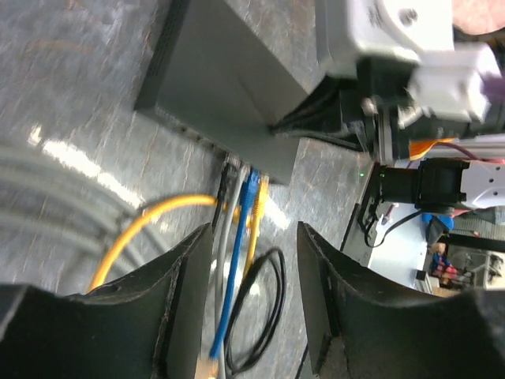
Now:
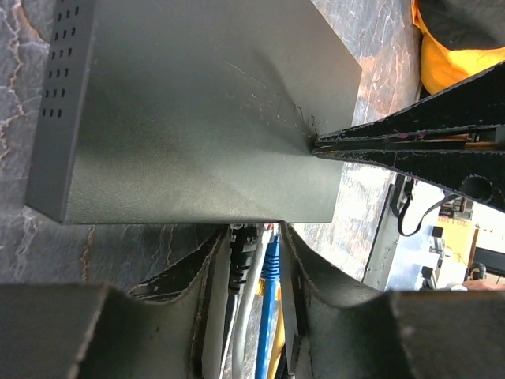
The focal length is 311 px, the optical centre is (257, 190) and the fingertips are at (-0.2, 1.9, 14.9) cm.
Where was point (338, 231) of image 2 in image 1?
[304, 216]
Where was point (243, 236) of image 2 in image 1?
[228, 166]
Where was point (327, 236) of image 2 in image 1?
[293, 213]
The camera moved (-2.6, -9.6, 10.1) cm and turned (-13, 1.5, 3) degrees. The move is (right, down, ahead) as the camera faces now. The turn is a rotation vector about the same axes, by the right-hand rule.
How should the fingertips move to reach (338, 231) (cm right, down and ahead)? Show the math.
In image 1: (304, 216)
Lens distortion: small
With the camera's turn undone = (304, 216) rotated by (13, -1.5, -3) degrees = (295, 143)
Parallax in y = 143 − 231 = -88 px
Pixels from centre = 143 − 190 = -47 px
Depth = (focal length × move down − pixels from centre × move ahead) ÷ parallax = (311 × (-9.6) − (-47) × 10.1) ÷ (-88) = (-2985.6 − (-474.7)) ÷ (-88) = -2510.9 ÷ (-88) = 28.5 cm
Right of the camera ≈ 7.6 cm
Down from the camera ≈ 3.8 cm
Offset = (right, down, depth) − fingertips = (7.6, 3.8, 28.5) − (-0.2, 1.9, 14.9) = (7.8, 1.9, 13.6) cm
Would the fingertips close on that exact spot? no
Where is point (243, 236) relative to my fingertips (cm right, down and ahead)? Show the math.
In image 1: (228, 166)
Lens distortion: small
With the camera's turn undone = (228, 166) rotated by (13, -1.5, -3) degrees = (215, 94)
Parallax in y = 94 − 236 = -142 px
Pixels from centre = 94 − 190 = -96 px
Depth = (focal length × move down − pixels from centre × move ahead) ÷ parallax = (311 × (-9.6) − (-96) × 10.1) ÷ (-142) = (-2985.6 − (-969.6)) ÷ (-142) = -2016 ÷ (-142) = 14.2 cm
Right of the camera = (x − centre x) × depth ÷ focal length = (243 − 257) × 14.2 ÷ 311 = -0.6 cm
Down from the camera = (y − centre y) × depth ÷ focal length = (236 − 190) × 14.2 ÷ 311 = 2.1 cm
Offset = (right, down, depth) − fingertips = (-0.6, 2.1, 14.2) − (-0.2, 1.9, 14.9) = (-0.4, 0.2, -0.7) cm
Would the fingertips close on that exact spot? yes
